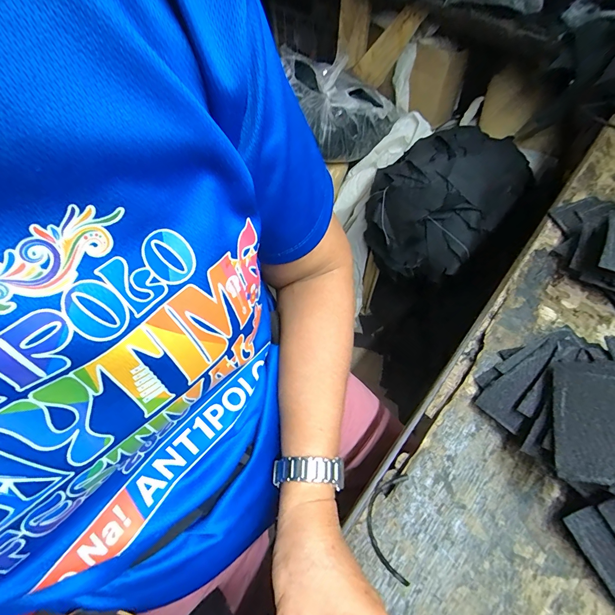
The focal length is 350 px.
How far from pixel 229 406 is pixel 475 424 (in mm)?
253

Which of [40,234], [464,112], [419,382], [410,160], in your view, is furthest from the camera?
[464,112]

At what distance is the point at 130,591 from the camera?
0.246 metres

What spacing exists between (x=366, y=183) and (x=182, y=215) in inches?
39.60

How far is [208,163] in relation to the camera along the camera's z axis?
0.538 feet

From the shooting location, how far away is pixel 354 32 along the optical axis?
1143mm

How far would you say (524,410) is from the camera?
32.2cm

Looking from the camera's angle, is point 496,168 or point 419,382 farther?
point 419,382

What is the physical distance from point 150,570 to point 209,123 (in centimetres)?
28.9

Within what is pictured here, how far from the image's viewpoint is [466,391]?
0.362 meters

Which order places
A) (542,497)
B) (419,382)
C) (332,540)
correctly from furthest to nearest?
(419,382) > (542,497) > (332,540)

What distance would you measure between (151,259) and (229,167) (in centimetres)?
6.0

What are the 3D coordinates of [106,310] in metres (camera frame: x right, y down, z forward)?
(-0.084, 0.001, 0.145)

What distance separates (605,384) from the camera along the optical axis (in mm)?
291

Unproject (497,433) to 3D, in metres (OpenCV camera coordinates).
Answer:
(0.186, 0.123, 0.341)

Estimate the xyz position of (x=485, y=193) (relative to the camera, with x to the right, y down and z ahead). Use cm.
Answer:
(38.2, -24.6, 74.7)

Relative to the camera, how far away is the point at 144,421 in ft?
0.564

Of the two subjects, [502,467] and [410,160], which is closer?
[502,467]

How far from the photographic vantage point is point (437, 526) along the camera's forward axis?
0.304 m

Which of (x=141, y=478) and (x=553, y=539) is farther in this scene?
(x=553, y=539)

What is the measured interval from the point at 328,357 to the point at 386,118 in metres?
0.973

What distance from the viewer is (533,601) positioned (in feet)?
0.906

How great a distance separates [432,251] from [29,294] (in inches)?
30.99
